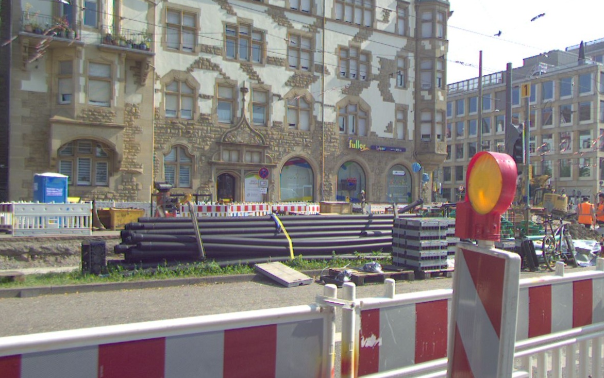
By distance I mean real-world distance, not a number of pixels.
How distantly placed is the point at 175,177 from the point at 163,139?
208 centimetres

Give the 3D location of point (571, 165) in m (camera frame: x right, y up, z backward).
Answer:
(37.46, 3.06, -70.84)

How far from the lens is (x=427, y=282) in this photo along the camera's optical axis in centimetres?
776

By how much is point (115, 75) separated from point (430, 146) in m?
21.9

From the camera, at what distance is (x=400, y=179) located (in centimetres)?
3698

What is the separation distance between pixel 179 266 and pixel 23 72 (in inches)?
821

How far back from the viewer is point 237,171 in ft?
98.6

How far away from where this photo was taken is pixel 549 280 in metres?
8.24

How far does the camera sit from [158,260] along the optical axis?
7683 millimetres

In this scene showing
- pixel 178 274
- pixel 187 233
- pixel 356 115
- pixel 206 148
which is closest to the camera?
pixel 178 274

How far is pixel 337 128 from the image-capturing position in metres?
33.8

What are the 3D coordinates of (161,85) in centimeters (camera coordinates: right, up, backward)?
(-769, 543, -2774)

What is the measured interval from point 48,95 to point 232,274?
20733 millimetres

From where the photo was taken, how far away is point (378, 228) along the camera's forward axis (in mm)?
9986

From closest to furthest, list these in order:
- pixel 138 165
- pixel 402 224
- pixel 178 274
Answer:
pixel 178 274, pixel 402 224, pixel 138 165

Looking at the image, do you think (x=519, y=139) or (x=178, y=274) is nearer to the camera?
(x=178, y=274)

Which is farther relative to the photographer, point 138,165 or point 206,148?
point 206,148

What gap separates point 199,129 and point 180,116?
50.3 inches

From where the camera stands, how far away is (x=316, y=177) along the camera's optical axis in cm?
3279

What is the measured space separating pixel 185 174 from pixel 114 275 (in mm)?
22047

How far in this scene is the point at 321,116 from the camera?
3301 cm

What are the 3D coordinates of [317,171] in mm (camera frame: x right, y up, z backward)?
(967, 1092, -32820)

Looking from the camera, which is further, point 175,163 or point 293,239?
point 175,163
